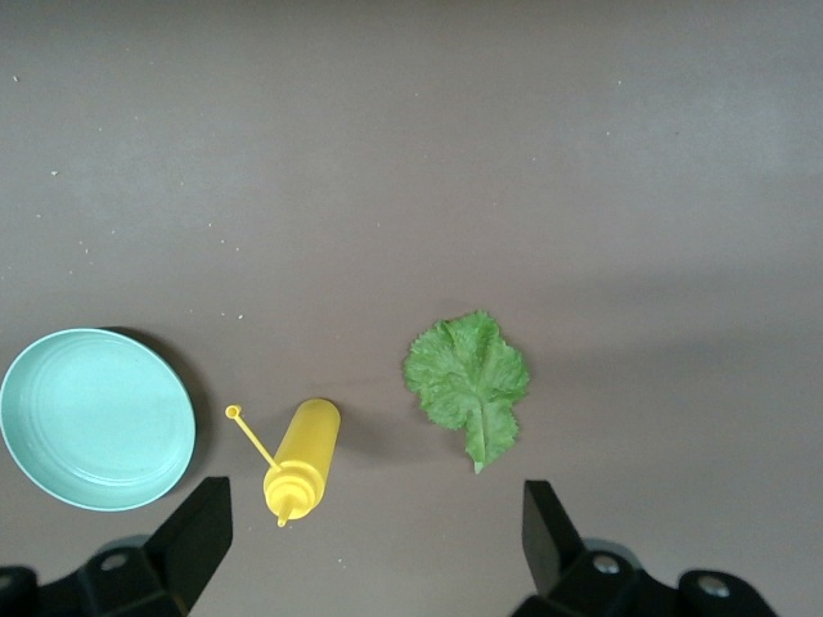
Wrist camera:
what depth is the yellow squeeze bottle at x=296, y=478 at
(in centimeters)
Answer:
about 37.7 centimeters
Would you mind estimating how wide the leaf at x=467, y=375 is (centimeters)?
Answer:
about 11.2 centimeters
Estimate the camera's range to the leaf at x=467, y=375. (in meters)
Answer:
about 0.504 meters
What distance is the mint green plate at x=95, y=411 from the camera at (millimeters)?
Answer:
about 521 millimeters
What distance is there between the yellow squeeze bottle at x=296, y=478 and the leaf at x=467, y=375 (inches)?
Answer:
about 7.9 inches
